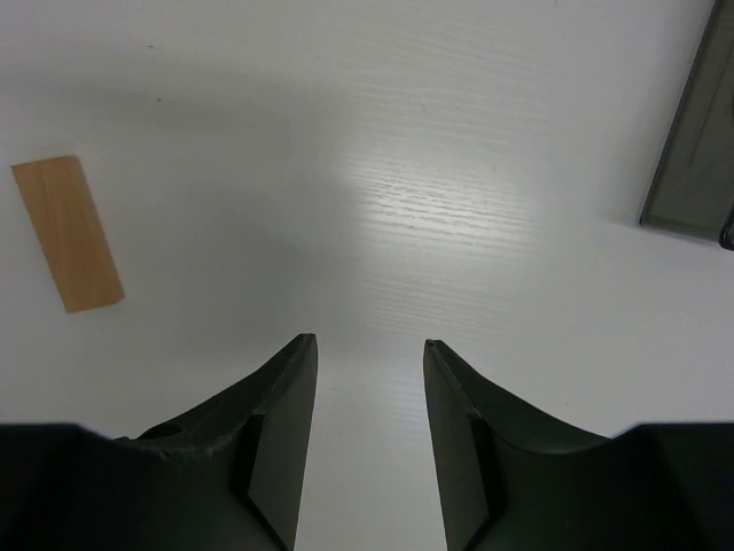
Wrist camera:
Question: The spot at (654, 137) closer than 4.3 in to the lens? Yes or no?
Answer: no

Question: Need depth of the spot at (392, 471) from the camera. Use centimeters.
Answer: Estimated at 28.4 cm.

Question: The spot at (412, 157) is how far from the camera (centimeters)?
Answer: It's about 24.1 cm away.

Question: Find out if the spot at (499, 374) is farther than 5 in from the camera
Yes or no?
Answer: yes

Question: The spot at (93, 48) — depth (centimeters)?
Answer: Approximately 21.2 cm.

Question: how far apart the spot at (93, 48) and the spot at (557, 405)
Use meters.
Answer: Estimated: 0.323 m.

